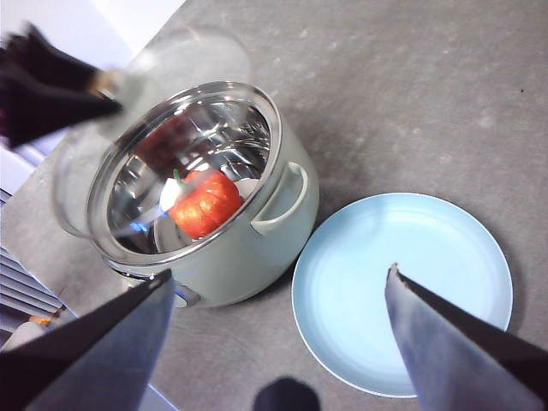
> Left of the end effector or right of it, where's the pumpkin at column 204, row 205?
For the pumpkin at column 204, row 205, it's left.
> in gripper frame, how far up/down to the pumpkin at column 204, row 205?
It's 7.7 cm down.
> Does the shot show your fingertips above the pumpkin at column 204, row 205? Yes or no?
No.
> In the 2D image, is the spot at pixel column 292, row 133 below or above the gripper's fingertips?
In the 2D image, the spot at pixel column 292, row 133 is above the gripper's fingertips.
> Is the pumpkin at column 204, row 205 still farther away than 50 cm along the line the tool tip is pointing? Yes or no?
No.
